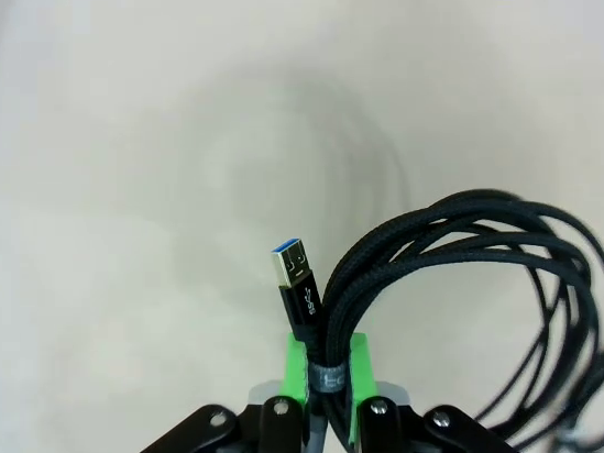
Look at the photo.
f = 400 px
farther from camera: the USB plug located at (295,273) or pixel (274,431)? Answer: USB plug located at (295,273)
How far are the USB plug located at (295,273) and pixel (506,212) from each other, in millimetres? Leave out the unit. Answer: 69
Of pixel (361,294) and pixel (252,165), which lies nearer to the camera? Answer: pixel (361,294)
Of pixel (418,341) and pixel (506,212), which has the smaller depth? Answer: pixel (506,212)
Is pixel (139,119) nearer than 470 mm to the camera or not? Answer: yep
